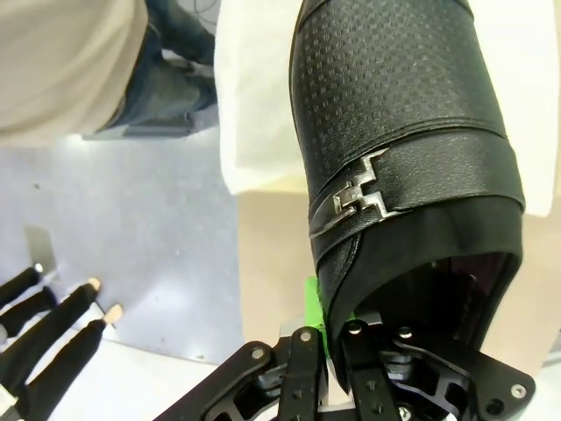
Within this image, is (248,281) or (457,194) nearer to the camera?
(457,194)

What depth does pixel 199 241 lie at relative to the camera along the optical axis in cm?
146.8

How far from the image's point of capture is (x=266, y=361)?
0.100 metres

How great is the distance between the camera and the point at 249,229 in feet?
1.388

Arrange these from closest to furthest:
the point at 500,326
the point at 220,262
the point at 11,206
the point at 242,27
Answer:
the point at 242,27, the point at 500,326, the point at 220,262, the point at 11,206

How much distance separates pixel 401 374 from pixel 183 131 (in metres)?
1.290

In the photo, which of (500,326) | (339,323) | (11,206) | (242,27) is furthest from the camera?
(11,206)

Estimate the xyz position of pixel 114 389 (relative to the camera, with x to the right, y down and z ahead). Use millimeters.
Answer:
(-1302, 1343, 1961)

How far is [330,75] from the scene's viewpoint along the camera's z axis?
0.379ft

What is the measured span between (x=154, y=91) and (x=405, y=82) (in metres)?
0.544

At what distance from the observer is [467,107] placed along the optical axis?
0.092m

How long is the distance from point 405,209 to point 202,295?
62.81 inches

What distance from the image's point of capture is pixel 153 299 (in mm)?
1641

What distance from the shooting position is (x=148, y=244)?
152.4cm

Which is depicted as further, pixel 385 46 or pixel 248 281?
pixel 248 281

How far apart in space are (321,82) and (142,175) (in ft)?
4.804

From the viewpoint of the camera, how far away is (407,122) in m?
0.097

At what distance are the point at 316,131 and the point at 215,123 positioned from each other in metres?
1.252

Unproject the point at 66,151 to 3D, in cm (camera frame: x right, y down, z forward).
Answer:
(-118.4, -35.4, 143.5)

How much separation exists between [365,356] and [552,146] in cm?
42.8

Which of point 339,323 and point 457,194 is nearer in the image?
point 457,194

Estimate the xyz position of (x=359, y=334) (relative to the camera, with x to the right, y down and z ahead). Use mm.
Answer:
(28, 43, 109)

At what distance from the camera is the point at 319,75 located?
11.9cm
